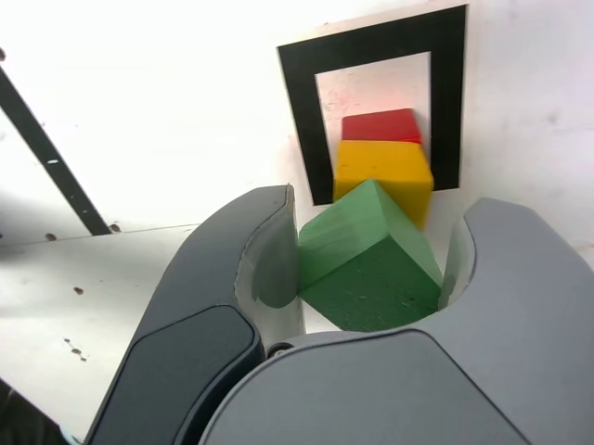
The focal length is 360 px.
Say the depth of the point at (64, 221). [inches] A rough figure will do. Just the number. 12
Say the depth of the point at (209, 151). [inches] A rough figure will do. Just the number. 9
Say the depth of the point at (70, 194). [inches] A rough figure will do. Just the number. 11
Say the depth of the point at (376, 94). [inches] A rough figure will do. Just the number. 8
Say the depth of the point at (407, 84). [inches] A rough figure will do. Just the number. 8
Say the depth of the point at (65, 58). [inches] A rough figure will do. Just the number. 8
